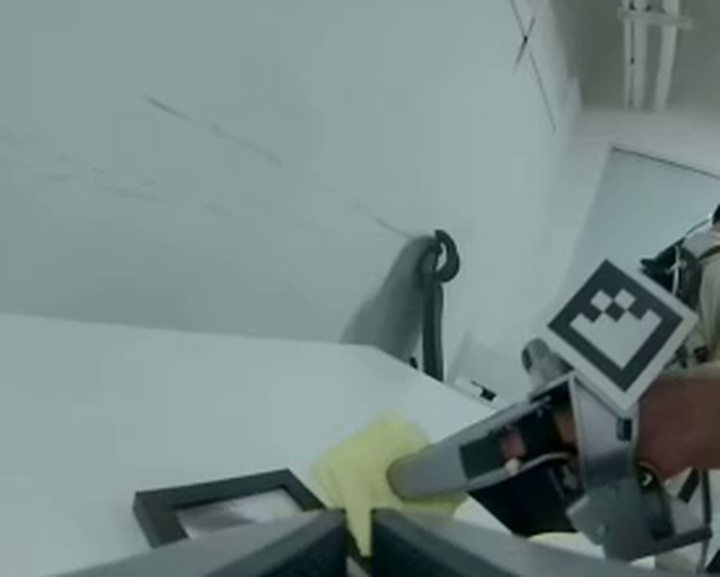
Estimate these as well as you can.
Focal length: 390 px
Operator: Pixel column 580, row 108 and pixel column 61, row 369: which of them is farther from the lens?
Robot: pixel column 580, row 108
Operator: Pixel column 421, row 265 and pixel column 270, row 392: which of them is farther from the lens?
Robot: pixel column 421, row 265
Operator: Pixel column 465, row 165 and pixel column 658, row 35: which of them is farther from the lens?
Robot: pixel column 658, row 35
Operator: Depth to pixel column 121, row 411, please.
Robot: 0.27 m
Operator: Between pixel column 421, row 265 and pixel column 658, row 35, what's the distance?
Robot: 1.98 m
Operator: need distance pixel column 270, row 392 to pixel column 580, row 108
Robot: 2.95 m
